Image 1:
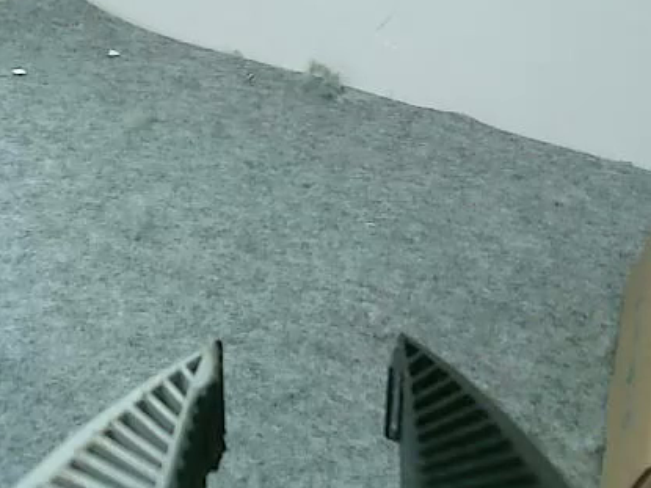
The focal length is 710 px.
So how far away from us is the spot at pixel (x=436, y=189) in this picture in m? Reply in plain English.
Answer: Maybe 0.43 metres.
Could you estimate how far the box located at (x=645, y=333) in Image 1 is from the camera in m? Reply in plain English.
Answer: It's about 0.30 metres away.
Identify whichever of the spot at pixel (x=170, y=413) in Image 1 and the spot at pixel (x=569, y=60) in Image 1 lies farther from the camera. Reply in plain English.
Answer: The spot at pixel (x=569, y=60) in Image 1 is the farther one.
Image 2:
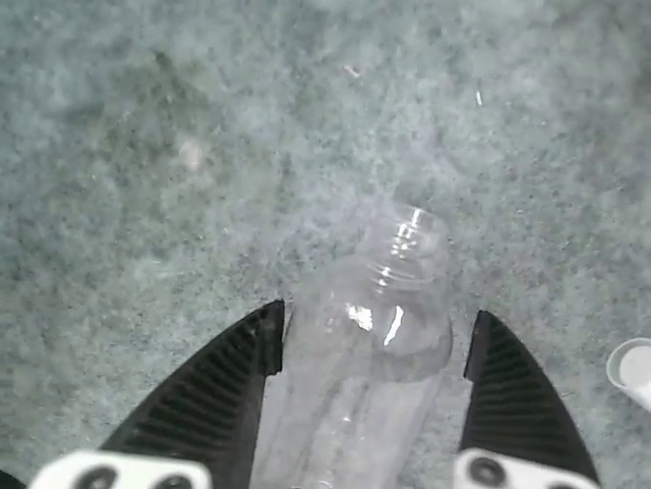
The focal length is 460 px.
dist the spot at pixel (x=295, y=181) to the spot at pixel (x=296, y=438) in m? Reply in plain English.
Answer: About 0.09 metres apart.
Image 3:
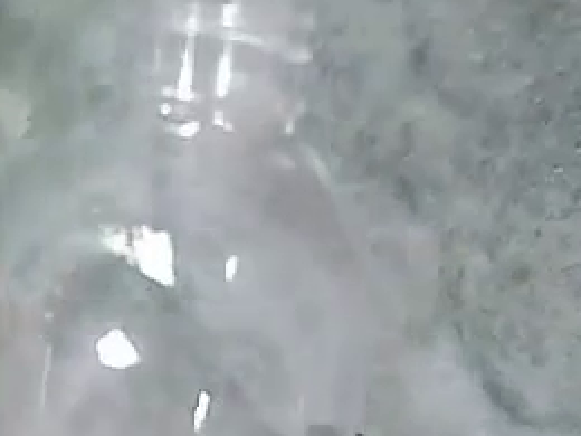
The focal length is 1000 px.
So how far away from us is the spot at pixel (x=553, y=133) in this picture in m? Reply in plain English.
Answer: Looks like 0.18 metres.
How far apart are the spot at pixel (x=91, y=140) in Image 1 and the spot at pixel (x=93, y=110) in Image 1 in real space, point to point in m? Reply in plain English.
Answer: It comes to 0.04 metres.
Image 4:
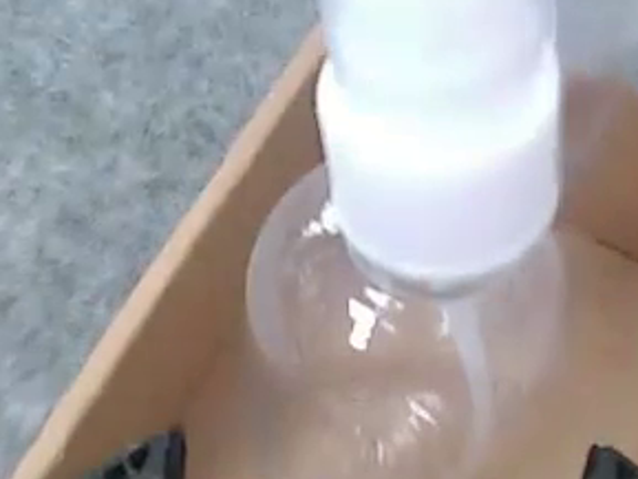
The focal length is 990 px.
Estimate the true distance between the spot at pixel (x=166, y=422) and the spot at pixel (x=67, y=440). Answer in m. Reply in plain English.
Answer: About 0.05 metres apart.
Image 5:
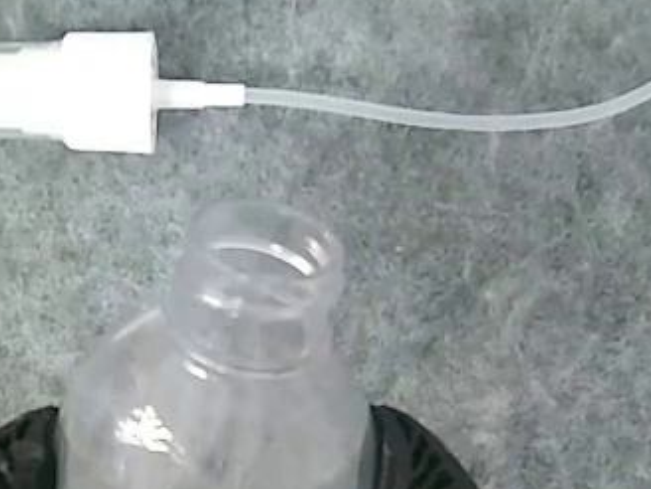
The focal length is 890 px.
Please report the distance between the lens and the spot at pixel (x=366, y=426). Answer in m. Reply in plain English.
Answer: About 0.13 metres from the camera.
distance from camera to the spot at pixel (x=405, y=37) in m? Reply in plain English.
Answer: About 0.20 metres from the camera.
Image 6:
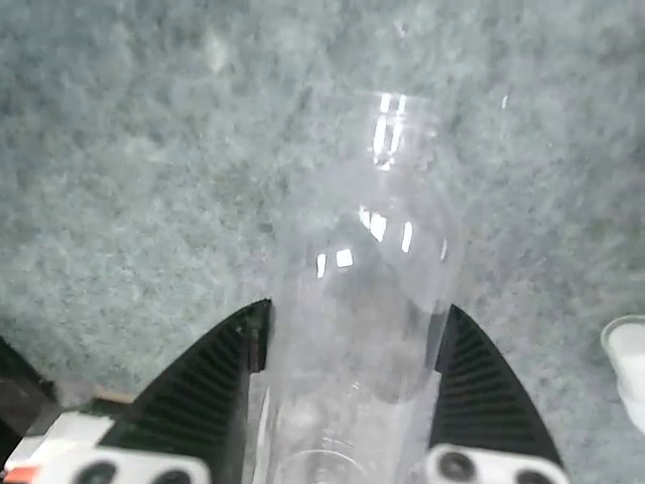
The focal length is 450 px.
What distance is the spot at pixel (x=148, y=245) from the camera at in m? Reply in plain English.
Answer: 0.16 metres or so.
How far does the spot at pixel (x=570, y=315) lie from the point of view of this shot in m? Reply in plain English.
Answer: It's about 0.16 metres away.
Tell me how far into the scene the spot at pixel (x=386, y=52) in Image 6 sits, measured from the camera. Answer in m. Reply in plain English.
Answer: Roughly 0.12 metres from the viewpoint.
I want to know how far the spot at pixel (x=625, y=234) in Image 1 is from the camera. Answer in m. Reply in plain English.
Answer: About 0.42 metres from the camera.
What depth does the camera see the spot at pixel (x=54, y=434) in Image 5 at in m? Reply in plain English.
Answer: That's 0.12 metres.
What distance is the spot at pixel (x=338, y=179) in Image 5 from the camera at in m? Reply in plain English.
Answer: About 0.20 metres.
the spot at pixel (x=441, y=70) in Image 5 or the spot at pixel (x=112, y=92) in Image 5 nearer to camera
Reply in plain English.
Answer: Pretty sure it's the spot at pixel (x=112, y=92) in Image 5.
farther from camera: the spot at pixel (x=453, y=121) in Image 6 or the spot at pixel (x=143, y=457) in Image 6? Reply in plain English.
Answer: The spot at pixel (x=453, y=121) in Image 6 sits farther back.
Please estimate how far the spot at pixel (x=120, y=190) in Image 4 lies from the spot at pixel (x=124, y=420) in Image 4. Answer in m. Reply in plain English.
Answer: Around 0.08 metres.
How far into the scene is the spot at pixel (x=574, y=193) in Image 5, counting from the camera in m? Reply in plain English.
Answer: It's about 0.21 metres away.
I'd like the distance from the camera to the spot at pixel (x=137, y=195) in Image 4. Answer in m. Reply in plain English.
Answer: 0.24 metres or so.
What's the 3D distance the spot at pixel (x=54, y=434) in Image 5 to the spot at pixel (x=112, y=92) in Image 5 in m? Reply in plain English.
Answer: Straight line: 0.07 metres.
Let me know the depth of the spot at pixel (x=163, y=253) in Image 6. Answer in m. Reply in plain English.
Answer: Around 0.16 metres.
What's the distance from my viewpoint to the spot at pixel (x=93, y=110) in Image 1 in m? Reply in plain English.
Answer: 0.47 metres from the camera.
